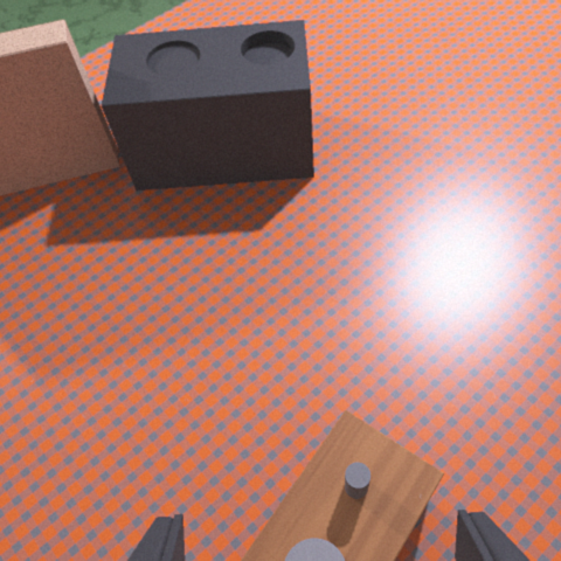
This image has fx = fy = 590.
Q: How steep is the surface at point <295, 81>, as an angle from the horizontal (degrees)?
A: 0
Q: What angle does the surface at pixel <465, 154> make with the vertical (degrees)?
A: 90
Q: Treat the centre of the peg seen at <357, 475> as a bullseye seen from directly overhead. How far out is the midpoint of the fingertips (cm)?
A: 3
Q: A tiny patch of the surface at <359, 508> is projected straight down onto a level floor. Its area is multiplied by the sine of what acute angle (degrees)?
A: 90
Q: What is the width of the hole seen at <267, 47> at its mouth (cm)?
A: 3
